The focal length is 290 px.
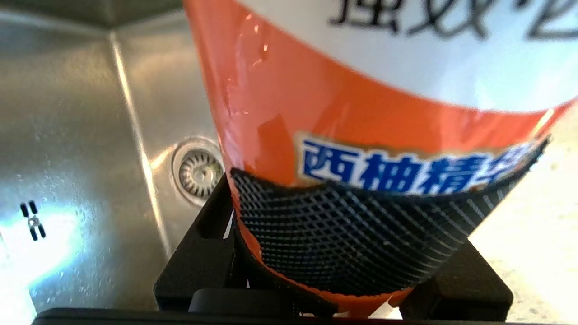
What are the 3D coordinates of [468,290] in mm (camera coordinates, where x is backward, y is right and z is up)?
(-74, 45, -32)

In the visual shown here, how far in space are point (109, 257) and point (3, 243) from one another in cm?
13.1

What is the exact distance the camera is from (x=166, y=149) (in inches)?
18.04

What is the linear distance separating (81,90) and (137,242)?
0.25 meters

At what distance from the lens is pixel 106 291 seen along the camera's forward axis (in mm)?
430

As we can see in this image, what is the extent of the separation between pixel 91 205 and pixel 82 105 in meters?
0.14

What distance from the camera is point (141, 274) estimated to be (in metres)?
0.48

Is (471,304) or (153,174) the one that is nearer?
(471,304)

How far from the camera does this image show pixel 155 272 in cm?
50.8

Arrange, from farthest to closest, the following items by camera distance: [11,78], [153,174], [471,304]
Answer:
[153,174] > [11,78] > [471,304]

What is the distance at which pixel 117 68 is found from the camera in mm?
448

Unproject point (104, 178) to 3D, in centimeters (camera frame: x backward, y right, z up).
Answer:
(-43.4, -27.7, -1.9)

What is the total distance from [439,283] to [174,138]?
1.433 feet

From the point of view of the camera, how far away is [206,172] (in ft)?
1.46

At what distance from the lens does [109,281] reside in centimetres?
43.3

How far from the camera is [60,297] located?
0.37m

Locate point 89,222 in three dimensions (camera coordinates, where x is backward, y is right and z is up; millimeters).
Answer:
(-411, -286, -80)

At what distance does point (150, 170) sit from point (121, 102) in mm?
116

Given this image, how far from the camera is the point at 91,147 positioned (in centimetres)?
41.7

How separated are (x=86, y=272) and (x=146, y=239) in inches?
3.96

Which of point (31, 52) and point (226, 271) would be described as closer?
point (226, 271)

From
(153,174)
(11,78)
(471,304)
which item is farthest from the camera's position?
(153,174)

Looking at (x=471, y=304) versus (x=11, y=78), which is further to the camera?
(x=11, y=78)
